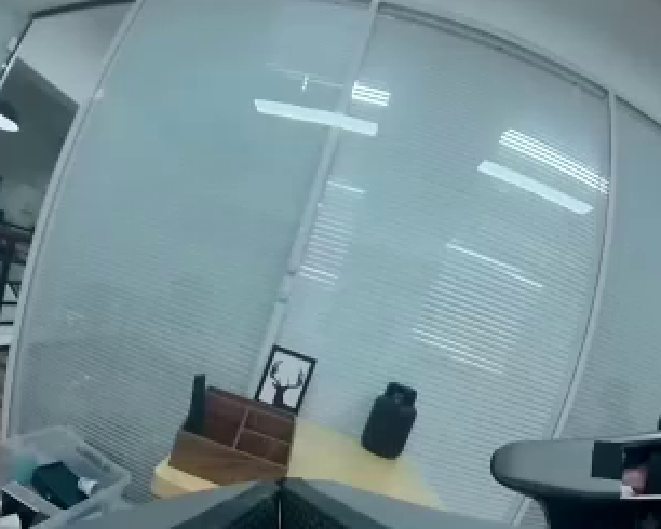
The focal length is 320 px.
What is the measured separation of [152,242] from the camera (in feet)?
3.650

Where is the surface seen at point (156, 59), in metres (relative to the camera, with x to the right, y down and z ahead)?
(-0.721, -0.930, 1.216)

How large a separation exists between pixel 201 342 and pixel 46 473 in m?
0.868

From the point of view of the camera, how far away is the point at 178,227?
1.118 meters

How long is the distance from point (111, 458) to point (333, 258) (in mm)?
1218

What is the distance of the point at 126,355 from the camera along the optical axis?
41.73 inches

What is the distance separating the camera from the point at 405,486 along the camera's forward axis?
2.409 feet

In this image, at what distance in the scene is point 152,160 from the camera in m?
1.154

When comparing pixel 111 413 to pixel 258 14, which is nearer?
pixel 111 413

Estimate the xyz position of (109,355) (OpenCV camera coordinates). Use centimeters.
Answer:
(-86.2, 33.9, 106.0)

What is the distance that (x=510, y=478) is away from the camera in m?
0.149

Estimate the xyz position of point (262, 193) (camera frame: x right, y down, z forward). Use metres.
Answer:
(-0.234, -0.255, 1.131)

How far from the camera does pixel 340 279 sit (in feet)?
3.572

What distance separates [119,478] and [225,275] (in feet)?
2.988

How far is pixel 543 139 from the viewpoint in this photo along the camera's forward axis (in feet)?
3.822

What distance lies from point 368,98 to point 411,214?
46.9cm

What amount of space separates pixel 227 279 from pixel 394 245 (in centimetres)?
58.0

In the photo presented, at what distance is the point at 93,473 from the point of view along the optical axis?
92.7 centimetres

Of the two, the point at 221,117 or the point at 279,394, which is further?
the point at 221,117

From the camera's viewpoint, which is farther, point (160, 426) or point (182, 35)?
point (182, 35)

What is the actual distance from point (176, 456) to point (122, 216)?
1.028 metres
